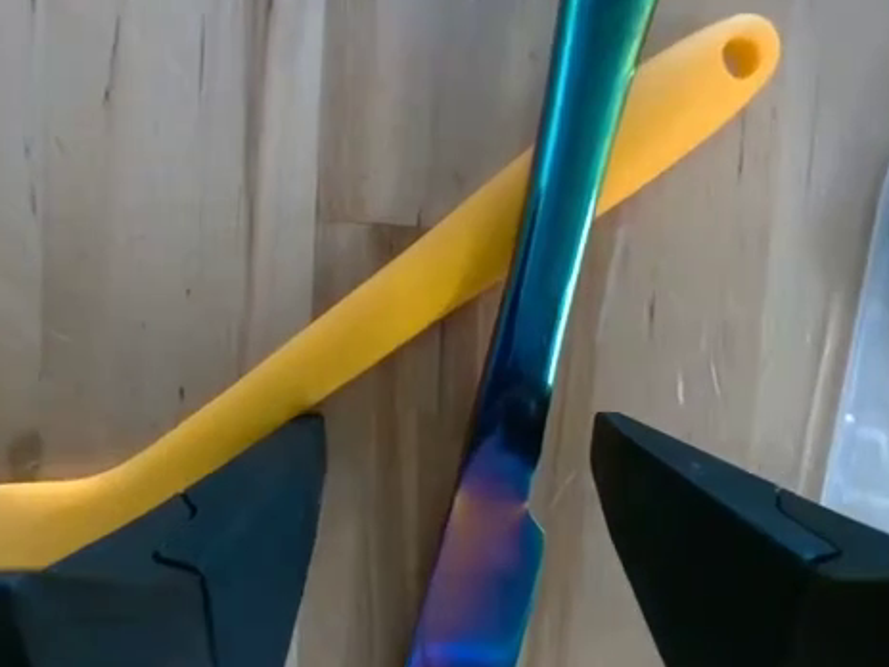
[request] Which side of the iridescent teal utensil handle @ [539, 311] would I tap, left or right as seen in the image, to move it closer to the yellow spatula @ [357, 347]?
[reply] right
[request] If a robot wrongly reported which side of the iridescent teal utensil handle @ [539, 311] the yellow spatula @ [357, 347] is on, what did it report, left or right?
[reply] right
